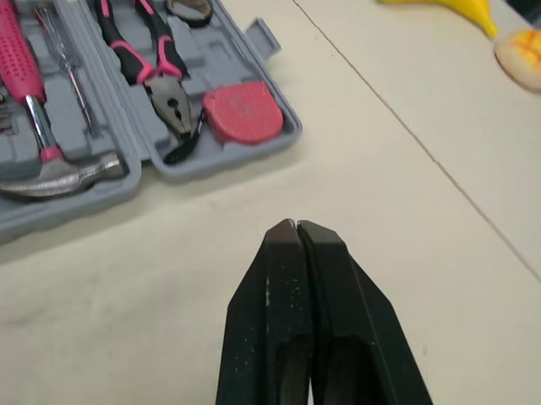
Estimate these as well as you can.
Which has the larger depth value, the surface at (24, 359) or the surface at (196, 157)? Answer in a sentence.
For the surface at (24, 359) versus the surface at (196, 157), the deeper object is the surface at (196, 157).
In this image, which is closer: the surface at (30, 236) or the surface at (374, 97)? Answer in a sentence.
Between the surface at (30, 236) and the surface at (374, 97), the lens is nearest to the surface at (30, 236).
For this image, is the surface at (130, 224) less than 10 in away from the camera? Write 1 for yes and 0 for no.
1
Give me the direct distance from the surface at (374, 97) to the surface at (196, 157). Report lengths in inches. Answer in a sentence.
distance from the surface at (374, 97) to the surface at (196, 157) is roughly 7.8 in
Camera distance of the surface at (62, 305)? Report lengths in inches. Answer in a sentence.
Along the camera's viewing axis, the surface at (62, 305) is 7.3 in out.
